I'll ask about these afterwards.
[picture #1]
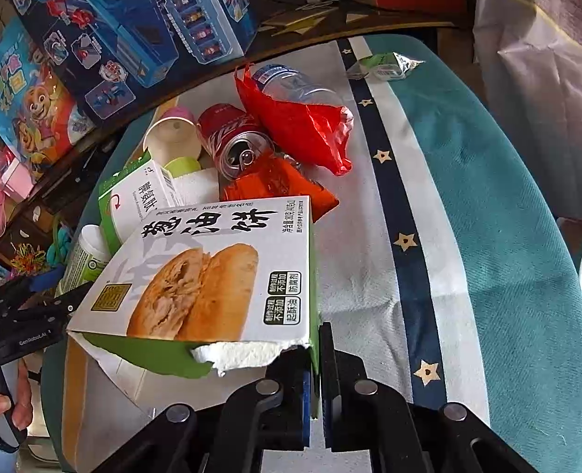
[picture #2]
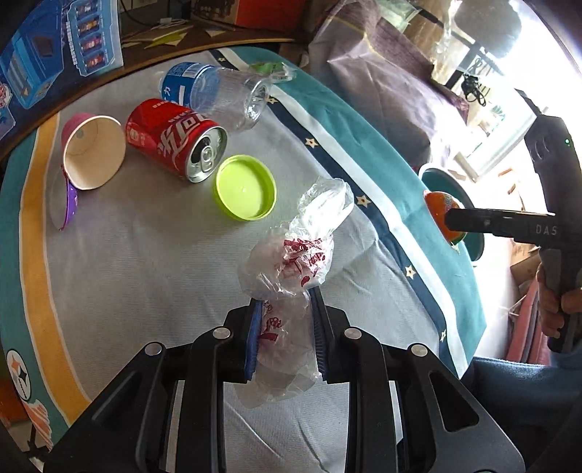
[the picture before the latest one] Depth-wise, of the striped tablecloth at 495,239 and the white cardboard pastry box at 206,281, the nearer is the white cardboard pastry box.
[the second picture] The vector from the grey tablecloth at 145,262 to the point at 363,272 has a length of 0.19 m.
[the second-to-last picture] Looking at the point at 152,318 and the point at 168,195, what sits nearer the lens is the point at 152,318.
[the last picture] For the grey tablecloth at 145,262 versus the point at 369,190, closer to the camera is the grey tablecloth at 145,262.
